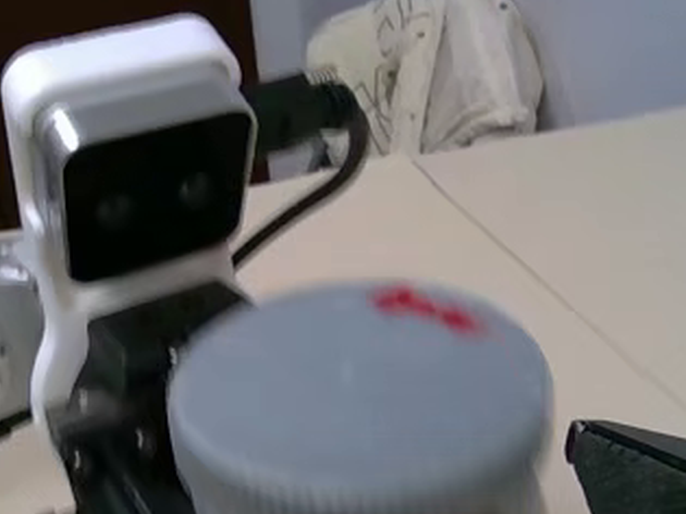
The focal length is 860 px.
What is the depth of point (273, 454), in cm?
10.9
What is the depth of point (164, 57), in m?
0.171
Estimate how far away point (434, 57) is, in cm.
128.9
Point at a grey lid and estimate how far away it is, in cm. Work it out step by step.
Position in the image: (349, 412)
Opposite edges: (168, 412), (549, 412)
Span in the image = 549 - 168 = 381 px
True span ~ 5.0 cm
Depth = focal length * true span / span in the image = 860 * 5.0 / 381 = 11.3 cm
